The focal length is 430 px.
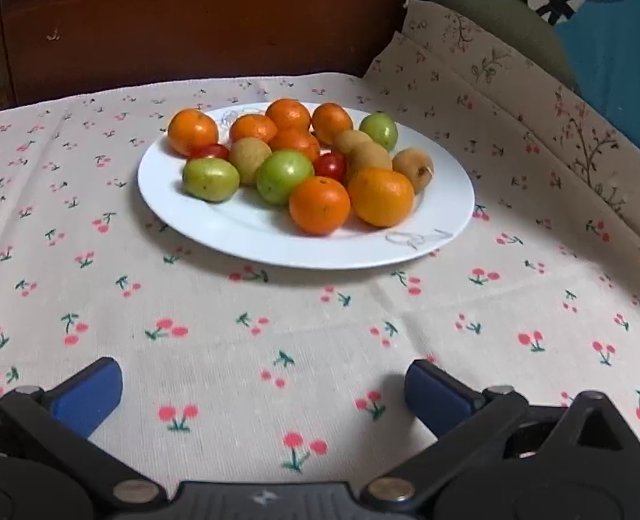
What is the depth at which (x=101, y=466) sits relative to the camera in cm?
5.8

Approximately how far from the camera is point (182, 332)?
168 millimetres

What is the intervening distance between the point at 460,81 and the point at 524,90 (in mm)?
74

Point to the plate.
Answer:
(444, 213)

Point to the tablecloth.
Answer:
(36, 243)

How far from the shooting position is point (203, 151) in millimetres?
247

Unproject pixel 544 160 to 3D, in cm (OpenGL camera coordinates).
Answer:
(15.8, 6.8, -26.9)

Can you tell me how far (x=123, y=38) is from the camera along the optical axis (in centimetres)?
36.7

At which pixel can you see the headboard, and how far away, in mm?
(199, 32), 384 mm

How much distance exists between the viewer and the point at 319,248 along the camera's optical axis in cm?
20.4

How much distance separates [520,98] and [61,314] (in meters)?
0.32

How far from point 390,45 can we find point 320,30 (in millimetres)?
75

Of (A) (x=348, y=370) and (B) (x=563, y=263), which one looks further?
(B) (x=563, y=263)

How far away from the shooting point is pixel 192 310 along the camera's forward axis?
0.589 ft

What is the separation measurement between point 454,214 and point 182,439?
17.9cm

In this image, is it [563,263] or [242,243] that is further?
[563,263]

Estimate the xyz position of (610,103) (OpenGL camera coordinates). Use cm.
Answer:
(17.6, 9.1, -20.4)

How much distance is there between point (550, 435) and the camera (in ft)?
0.23

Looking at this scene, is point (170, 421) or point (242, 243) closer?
point (170, 421)

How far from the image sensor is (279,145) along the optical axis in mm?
254
